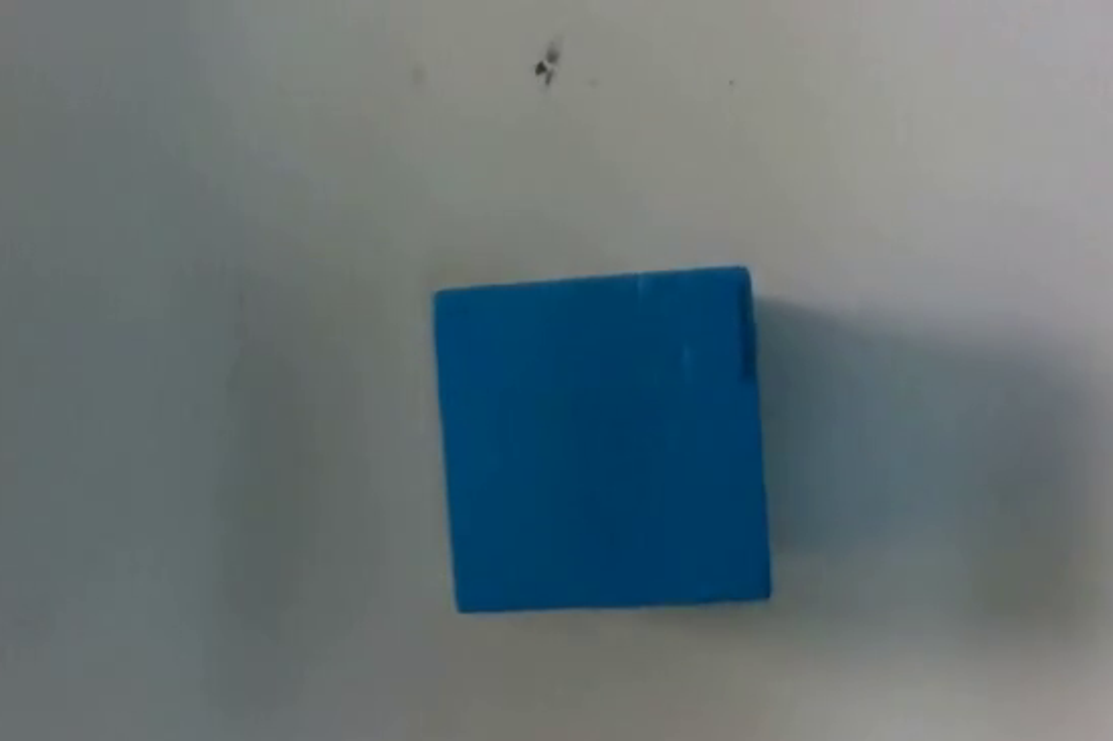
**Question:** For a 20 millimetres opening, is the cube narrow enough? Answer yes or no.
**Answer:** No.

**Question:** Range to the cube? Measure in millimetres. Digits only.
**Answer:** 193

